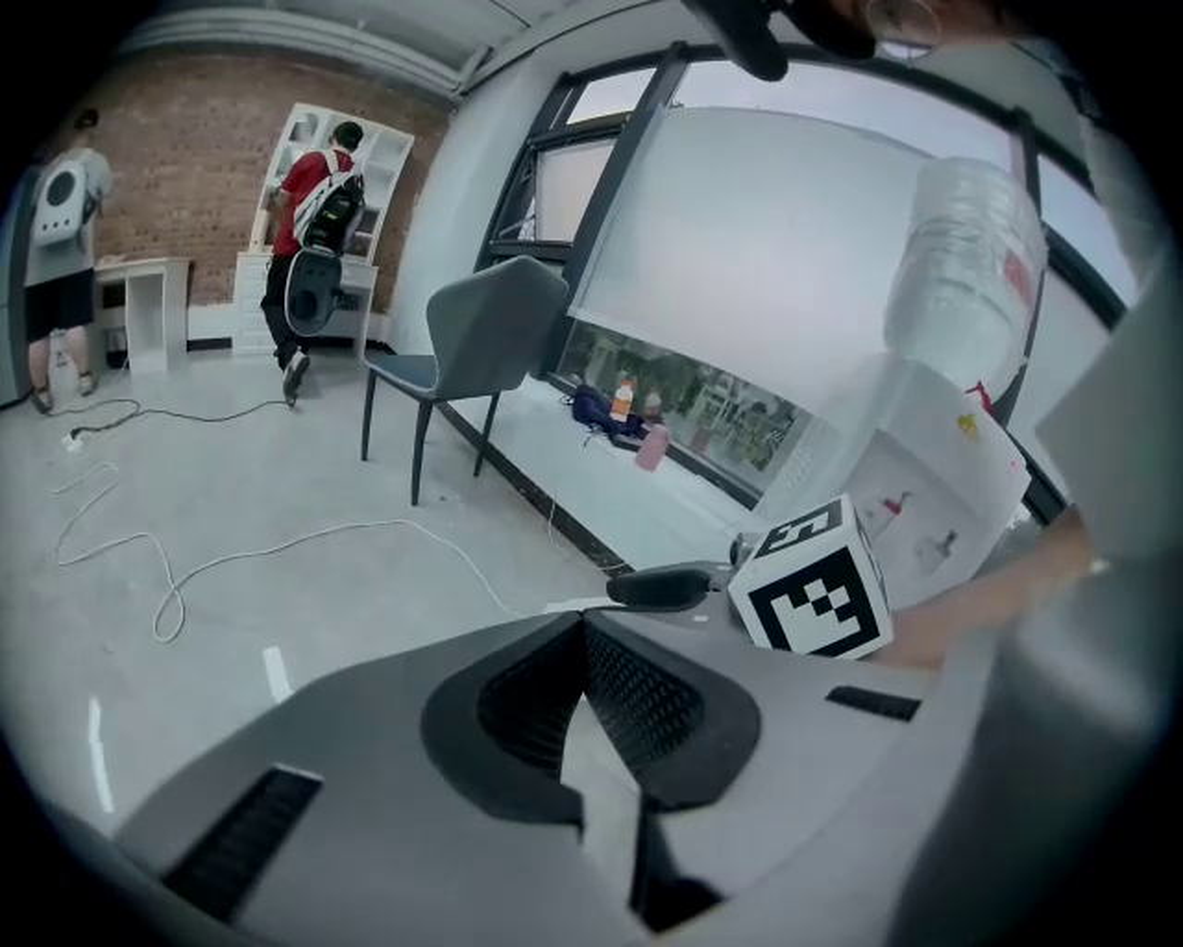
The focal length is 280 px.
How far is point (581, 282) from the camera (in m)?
1.21
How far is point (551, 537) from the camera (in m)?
1.01
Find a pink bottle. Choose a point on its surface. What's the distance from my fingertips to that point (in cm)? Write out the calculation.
Where the fingertips would meet: at (604, 601), depth ~ 11.0 cm
Pink bottle: at (655, 444), depth ~ 84.2 cm
Forward = object depth - fingertip depth = 84.2 - 11.0 = 73.2 cm
Right of the fingertips ~ 20.6 cm
Down from the fingertips ~ -14.1 cm
Distance = sqrt(forward**2 + right**2 + down**2) = sqrt(73.2**2 + 20.6**2 + (-14.1)**2) = 77.3 cm
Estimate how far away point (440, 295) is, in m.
0.52
